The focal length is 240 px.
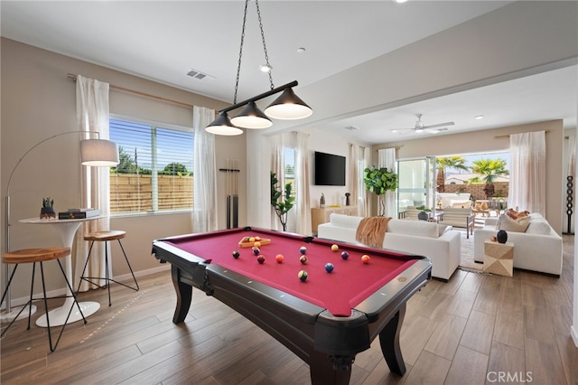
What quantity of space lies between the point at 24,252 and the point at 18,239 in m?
0.82

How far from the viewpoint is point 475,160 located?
10.6 metres

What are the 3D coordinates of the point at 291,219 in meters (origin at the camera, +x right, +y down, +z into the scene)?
(0.05, 0.65, 5.71)

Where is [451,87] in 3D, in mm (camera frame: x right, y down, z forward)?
(1627, -1056, 2367)

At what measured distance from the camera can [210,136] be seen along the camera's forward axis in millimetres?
3955

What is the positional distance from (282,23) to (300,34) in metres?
0.24

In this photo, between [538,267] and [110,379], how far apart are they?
16.6 ft

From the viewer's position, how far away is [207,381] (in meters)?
1.54

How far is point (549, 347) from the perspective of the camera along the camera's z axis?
183cm

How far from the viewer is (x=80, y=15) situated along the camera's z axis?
2.22 m

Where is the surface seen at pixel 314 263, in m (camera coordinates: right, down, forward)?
(0.18, 0.50, 1.66)

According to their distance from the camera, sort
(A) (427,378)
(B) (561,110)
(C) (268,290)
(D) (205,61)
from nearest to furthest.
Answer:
1. (C) (268,290)
2. (A) (427,378)
3. (D) (205,61)
4. (B) (561,110)

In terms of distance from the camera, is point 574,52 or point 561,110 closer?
point 574,52

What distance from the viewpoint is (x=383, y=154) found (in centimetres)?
812

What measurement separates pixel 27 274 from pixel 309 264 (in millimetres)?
3238

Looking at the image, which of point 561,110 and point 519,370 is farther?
point 561,110

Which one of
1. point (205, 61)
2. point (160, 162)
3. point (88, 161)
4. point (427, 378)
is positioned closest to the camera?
point (427, 378)

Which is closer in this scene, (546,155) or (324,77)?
(324,77)

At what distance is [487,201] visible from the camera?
9.41m

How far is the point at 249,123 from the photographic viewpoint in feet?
7.58

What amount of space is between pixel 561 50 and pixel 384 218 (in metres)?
2.46

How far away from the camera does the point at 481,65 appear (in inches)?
86.5

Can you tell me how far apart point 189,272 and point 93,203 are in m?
2.17
